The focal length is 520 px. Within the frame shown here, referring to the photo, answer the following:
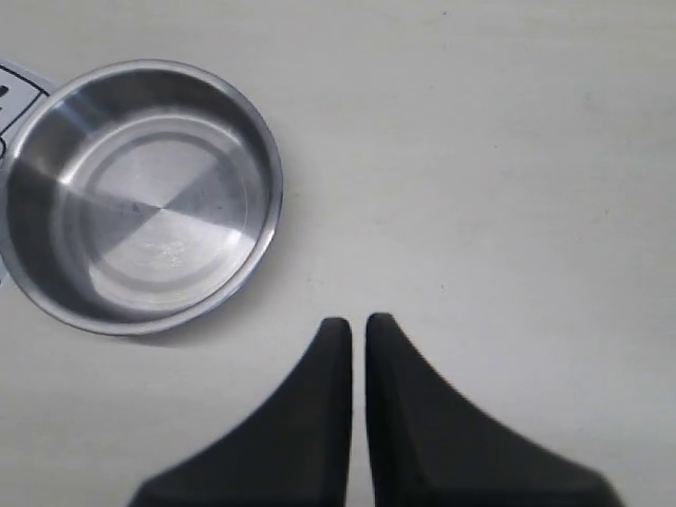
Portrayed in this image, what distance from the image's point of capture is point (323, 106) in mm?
385

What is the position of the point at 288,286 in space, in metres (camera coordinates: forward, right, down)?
(0.354, -0.033, 0.037)

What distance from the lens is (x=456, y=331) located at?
34.4cm

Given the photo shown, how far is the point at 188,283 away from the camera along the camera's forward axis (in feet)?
1.162

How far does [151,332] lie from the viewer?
306 millimetres

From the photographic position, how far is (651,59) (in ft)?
1.273

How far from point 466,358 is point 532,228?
0.330ft

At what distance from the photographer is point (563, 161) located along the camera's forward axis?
37.1 cm

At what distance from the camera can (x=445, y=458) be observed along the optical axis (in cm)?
6.0

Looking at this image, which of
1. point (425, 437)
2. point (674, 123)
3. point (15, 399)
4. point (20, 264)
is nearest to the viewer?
point (425, 437)

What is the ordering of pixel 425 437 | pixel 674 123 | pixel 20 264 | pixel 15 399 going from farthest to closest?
1. pixel 674 123
2. pixel 15 399
3. pixel 20 264
4. pixel 425 437

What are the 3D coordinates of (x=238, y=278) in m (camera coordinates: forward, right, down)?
(0.312, -0.059, 0.027)

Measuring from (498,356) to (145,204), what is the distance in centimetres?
26.2

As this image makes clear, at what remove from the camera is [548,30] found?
395 mm

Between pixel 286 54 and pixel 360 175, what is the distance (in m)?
0.111

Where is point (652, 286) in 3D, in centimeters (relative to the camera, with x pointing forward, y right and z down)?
(34.9, 20.9, 3.6)

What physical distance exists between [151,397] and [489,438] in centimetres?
31.8

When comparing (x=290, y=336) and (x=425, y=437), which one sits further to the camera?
(x=290, y=336)

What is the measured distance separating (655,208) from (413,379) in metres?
0.347

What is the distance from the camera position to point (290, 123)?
382 millimetres

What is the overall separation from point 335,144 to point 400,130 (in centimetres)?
4.9

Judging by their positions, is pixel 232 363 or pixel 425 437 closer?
pixel 425 437
